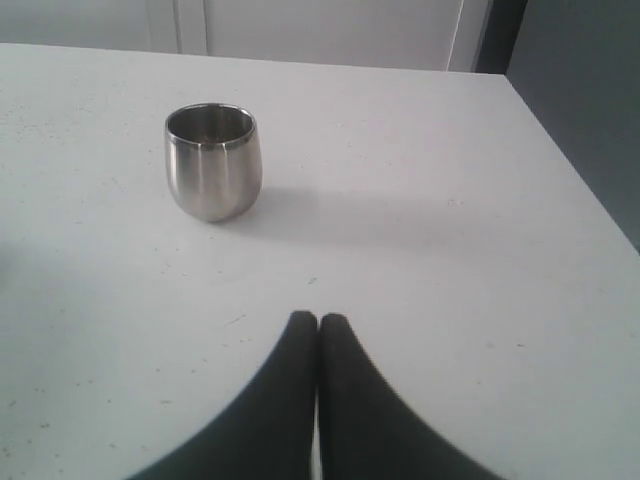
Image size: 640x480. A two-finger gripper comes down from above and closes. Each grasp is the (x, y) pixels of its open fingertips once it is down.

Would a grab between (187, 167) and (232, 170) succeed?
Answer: No

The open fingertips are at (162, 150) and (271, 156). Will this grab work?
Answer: Yes

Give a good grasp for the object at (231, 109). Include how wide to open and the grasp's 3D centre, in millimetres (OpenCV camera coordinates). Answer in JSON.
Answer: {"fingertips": [[152, 159], [270, 152]], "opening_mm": 90, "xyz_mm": [-83, -50, 386]}

